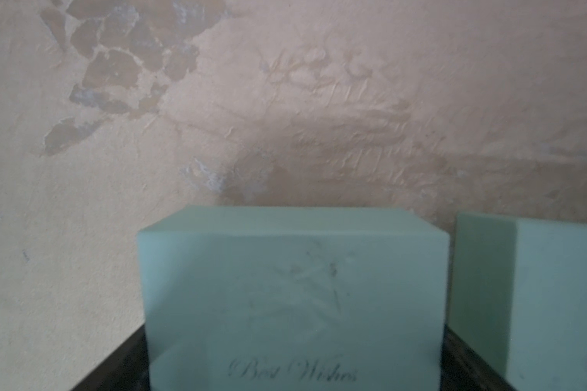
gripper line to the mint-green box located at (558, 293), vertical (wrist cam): 1.7 cm up
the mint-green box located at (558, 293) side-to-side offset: 9.3 cm to the right
